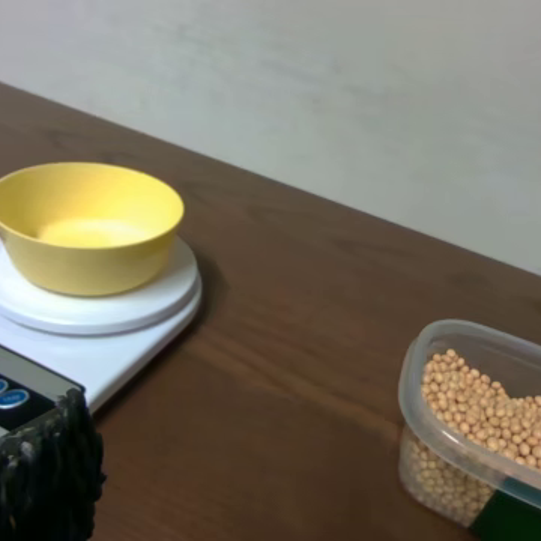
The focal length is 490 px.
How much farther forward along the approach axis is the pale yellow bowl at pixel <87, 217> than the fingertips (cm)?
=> 26.7
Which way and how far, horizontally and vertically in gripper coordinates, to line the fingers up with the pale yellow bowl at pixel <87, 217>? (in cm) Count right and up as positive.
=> (-18.2, -4.3)
